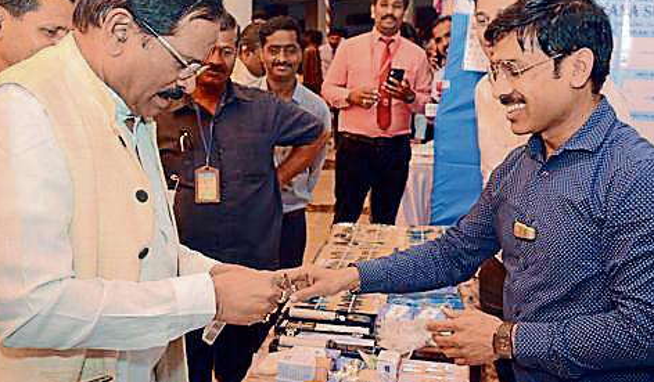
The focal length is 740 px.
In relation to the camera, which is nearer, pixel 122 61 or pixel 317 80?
pixel 122 61

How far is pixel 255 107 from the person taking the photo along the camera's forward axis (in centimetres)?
264

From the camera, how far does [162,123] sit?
8.59 feet

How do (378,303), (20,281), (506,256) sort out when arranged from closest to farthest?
(20,281) < (506,256) < (378,303)

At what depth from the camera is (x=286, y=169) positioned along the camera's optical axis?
3.10 meters

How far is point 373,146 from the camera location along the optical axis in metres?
4.37

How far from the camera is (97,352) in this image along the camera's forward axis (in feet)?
4.29

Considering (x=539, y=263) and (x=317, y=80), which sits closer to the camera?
(x=539, y=263)

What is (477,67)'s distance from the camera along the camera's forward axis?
10.5 feet

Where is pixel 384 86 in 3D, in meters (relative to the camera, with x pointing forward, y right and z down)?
(4.30, 0.34, -0.61)

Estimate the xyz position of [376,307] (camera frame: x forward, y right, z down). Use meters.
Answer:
(2.04, 0.14, 0.32)

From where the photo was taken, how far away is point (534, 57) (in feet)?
4.92

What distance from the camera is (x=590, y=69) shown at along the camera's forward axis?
149 cm

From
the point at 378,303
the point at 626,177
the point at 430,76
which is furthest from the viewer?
the point at 430,76

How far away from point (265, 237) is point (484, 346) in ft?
4.19

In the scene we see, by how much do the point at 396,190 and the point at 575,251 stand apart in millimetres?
3028

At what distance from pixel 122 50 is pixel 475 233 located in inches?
38.3

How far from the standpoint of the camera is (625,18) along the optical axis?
3074 millimetres

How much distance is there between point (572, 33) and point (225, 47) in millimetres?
1453

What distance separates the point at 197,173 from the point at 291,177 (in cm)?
64

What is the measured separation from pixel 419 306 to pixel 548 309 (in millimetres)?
612

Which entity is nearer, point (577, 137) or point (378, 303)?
point (577, 137)

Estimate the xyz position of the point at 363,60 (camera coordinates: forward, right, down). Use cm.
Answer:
(447, 22, -79)
